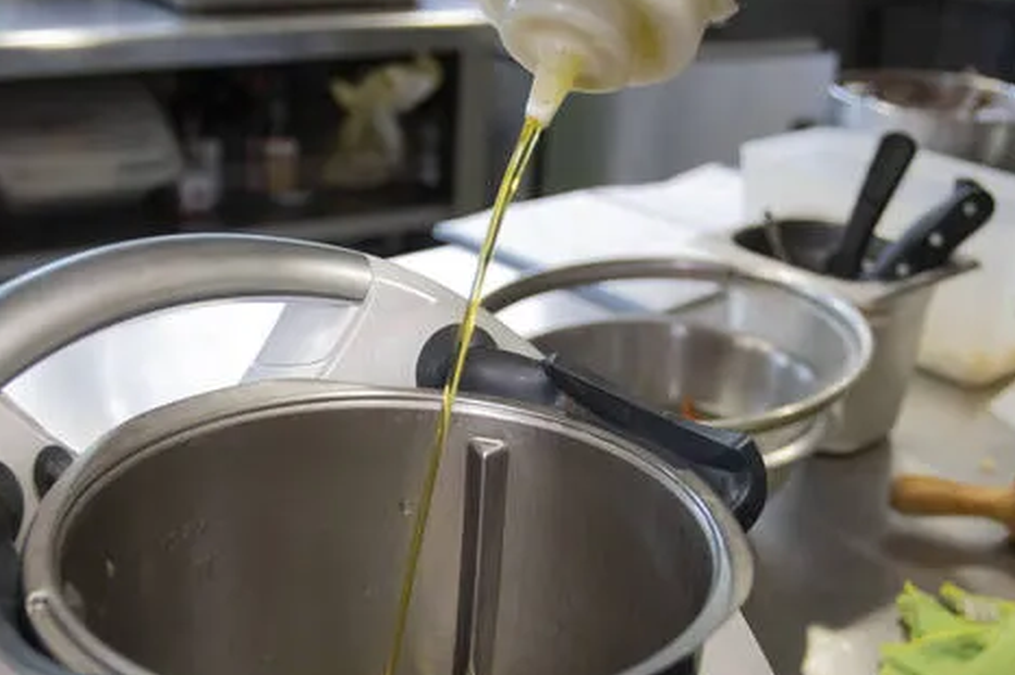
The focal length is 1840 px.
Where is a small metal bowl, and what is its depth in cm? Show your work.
Pixel: (715, 347)
Endpoints: (497, 290), (854, 384)
Size in pixels = √((854 - 497)² + (384 - 290)²) = 369 px
True size ≈ 21.2 cm
Distance from the camera = focal length × true size / size in pixels = 1840 × 21.2 / 369 = 105.7 cm
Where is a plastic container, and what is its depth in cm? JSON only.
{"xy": [1005, 247], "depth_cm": 118.3}
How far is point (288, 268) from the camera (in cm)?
73.5
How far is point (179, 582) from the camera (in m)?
0.662
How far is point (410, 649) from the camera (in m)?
0.719
